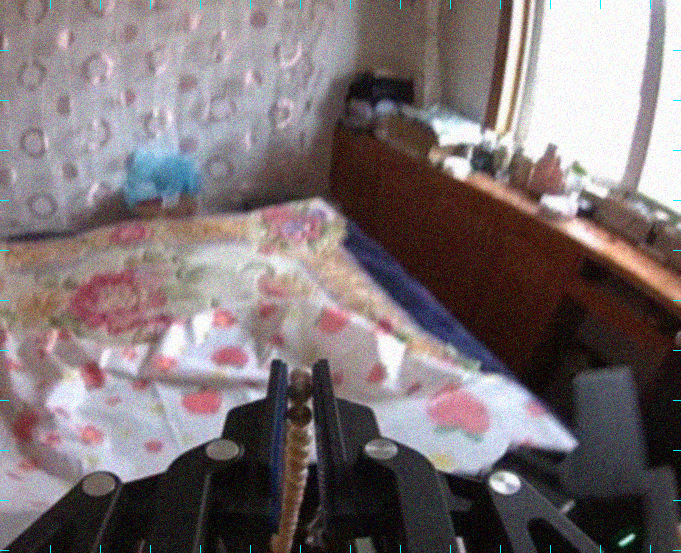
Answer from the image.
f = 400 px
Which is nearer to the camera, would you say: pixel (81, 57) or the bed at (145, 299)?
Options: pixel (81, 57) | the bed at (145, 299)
the bed at (145, 299)
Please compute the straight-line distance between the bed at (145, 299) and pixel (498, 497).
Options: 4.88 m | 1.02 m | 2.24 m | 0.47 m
1.02 m
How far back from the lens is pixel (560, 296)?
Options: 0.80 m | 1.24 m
1.24 m
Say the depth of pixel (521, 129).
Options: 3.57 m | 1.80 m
1.80 m
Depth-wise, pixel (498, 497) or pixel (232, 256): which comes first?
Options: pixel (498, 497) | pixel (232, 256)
pixel (498, 497)
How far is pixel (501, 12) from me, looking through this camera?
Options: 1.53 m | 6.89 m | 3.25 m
1.53 m
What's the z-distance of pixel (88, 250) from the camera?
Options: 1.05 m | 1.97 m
1.05 m
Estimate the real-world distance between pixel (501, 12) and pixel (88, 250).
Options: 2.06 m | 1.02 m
2.06 m
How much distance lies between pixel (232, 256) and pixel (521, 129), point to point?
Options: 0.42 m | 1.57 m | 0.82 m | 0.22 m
1.57 m
